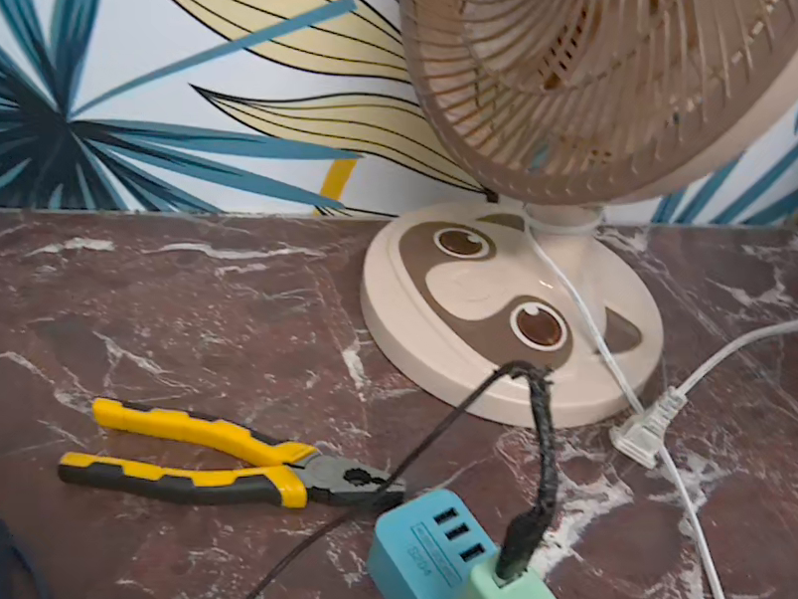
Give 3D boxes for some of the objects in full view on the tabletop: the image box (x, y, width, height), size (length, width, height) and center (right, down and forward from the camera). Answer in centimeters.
1. yellow black pliers: [58, 398, 346, 110], [17.4, 3.9, 1.8], [-8.6, 8.8, 34.7] cm

